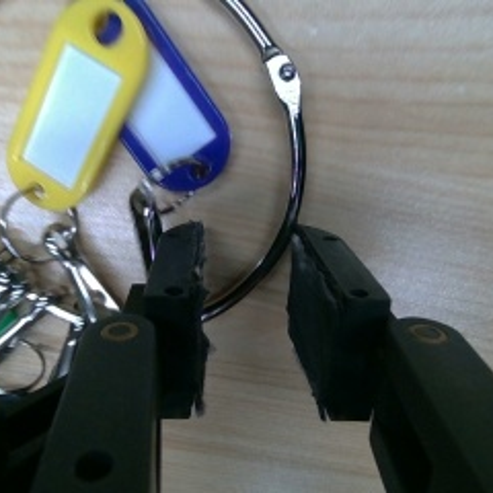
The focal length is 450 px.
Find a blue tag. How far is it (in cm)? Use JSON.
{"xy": [177, 130], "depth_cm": 9.7}
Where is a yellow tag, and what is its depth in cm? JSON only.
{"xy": [89, 77], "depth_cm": 9.3}
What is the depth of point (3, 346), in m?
0.12
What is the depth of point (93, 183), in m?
0.11
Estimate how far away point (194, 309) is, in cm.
7.4
